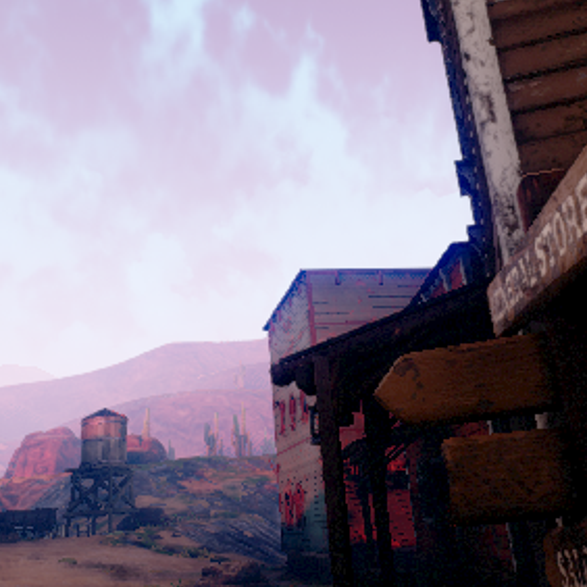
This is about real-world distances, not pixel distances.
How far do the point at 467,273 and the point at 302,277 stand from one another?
13.4 metres

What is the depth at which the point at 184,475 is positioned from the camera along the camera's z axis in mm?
53933

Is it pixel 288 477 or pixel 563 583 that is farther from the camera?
pixel 288 477

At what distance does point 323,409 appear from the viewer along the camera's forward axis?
641 centimetres

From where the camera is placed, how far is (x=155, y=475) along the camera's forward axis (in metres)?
54.0

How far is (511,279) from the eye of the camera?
260 centimetres

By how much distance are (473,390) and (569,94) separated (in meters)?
2.03

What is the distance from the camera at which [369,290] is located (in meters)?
26.3

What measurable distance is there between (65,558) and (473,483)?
3117 cm

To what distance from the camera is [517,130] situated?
359 centimetres

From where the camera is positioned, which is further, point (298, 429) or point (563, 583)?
point (298, 429)

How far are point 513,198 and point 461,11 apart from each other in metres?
1.26

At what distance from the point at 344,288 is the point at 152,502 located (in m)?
30.0

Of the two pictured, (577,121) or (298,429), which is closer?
(577,121)

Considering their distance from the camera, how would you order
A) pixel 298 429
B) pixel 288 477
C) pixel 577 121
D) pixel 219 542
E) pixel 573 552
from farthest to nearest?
pixel 219 542
pixel 288 477
pixel 298 429
pixel 577 121
pixel 573 552

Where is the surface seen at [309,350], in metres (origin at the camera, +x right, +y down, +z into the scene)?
(0.18, 0.56, 6.80)

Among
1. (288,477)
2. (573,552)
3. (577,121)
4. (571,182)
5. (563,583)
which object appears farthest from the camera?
(288,477)

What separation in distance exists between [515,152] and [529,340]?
1.52 m

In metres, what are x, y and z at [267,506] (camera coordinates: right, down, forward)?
(-1.73, 15.21, 49.02)

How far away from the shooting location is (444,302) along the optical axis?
21.2 feet

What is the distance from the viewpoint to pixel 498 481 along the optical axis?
2.20 m

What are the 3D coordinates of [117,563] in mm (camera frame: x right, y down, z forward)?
(-7619, 11723, 30287)

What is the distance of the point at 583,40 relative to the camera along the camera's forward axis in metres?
3.61
